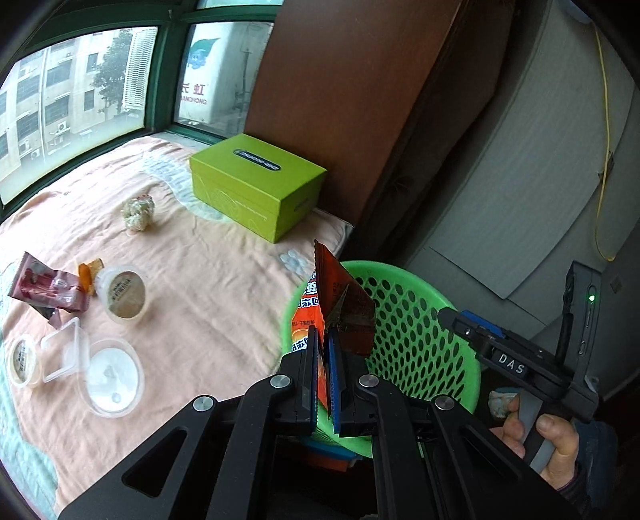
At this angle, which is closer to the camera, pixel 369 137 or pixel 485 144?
pixel 369 137

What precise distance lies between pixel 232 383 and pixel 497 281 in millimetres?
791

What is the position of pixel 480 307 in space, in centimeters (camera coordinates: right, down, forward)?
(57.4, 12.4, 73.9)

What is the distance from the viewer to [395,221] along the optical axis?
0.787 meters

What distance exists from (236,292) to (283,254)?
0.105 meters

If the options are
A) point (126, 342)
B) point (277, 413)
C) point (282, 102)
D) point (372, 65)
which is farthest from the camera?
point (282, 102)

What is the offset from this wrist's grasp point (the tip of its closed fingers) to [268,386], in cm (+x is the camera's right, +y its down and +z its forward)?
(-1.6, 0.2, -5.8)

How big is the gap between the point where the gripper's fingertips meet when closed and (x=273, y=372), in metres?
0.150

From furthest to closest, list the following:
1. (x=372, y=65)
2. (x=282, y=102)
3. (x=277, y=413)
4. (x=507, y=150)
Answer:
(x=507, y=150)
(x=282, y=102)
(x=372, y=65)
(x=277, y=413)

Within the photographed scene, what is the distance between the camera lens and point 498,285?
0.655 metres

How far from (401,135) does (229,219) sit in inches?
12.92

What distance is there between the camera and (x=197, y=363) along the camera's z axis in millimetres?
229

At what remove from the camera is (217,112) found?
806 millimetres

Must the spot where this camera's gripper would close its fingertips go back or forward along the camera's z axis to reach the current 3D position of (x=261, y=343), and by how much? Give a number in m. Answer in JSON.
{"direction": "forward", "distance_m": 0.139}

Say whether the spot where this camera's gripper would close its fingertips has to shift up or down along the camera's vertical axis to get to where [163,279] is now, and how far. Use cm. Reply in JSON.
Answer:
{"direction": "up", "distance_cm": 2.5}

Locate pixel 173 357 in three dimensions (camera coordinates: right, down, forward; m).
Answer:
(-0.160, 0.092, 0.223)

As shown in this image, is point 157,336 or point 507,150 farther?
point 507,150

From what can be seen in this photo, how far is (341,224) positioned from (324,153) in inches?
5.58

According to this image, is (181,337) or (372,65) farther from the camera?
(372,65)

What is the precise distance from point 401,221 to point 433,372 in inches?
22.67

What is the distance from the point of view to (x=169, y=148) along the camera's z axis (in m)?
0.522

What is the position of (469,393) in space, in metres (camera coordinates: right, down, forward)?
(0.189, 0.152, 0.241)

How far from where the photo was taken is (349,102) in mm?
344

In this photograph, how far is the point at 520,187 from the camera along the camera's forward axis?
0.462 meters

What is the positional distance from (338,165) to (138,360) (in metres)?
0.436

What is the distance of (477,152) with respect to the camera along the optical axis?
1.599ft

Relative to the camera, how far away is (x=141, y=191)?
1.235ft
